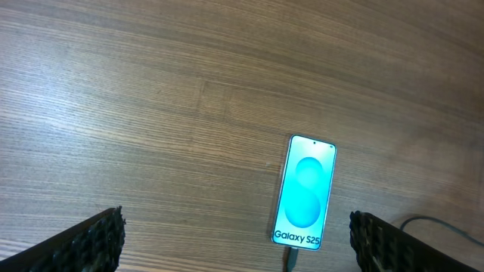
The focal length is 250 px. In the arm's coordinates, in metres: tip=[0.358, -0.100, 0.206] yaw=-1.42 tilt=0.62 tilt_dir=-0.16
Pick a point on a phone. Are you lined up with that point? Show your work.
Phone: at (308, 171)
Spot straight below the gripper: (203, 185)
Offset right in the picture ≈ 0.140 m
Offset up in the picture ≈ 0.019 m
Picture right, in the arm's axes = (cos(yaw), sin(yaw)) = (cos(-1.42), sin(-1.42)) = (0.150, -0.989)
Picture up, in the arm's axes = (-sin(yaw), cos(yaw)) = (0.989, 0.150)
Move = offset right × picture right + offset up × picture up = 0.140 × (0.150, -0.989) + 0.019 × (0.989, 0.150) = (0.040, -0.136) m
Goal = tip + move = (0.358, -0.100) + (0.040, -0.136) = (0.398, -0.236) m
Distance to move = √(0.040² + (-0.136)²) = 0.142 m
Lined up (within 0.02 m)? 0.142 ≥ 0.02, so no
